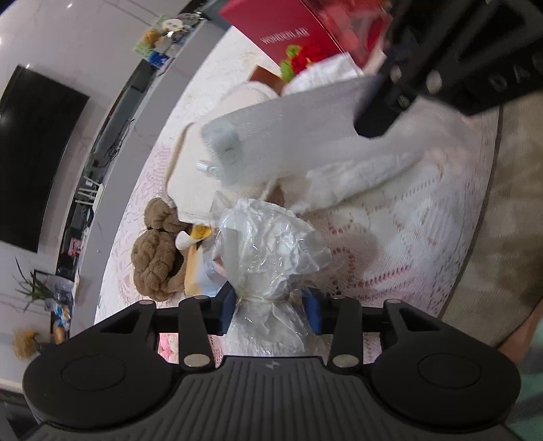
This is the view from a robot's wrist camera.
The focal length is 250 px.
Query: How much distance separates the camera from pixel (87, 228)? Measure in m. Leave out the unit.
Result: 1.52
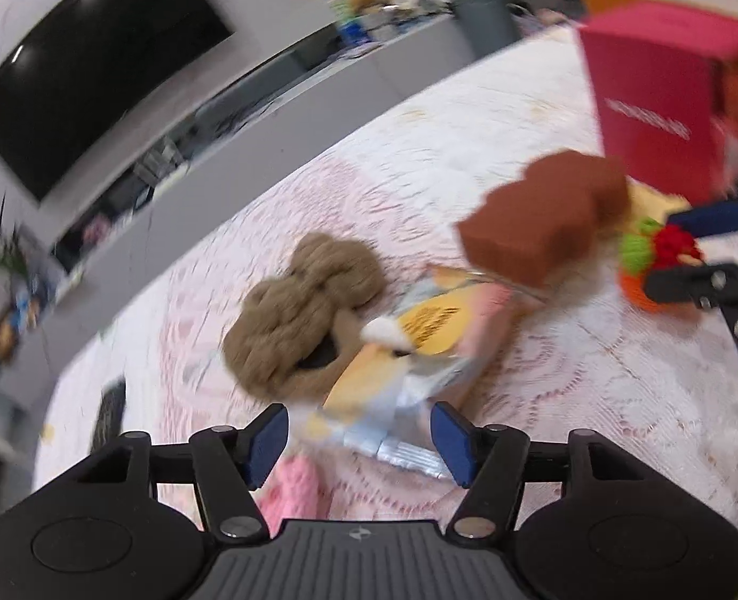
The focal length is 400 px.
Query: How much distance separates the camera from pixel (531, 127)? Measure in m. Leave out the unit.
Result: 0.35
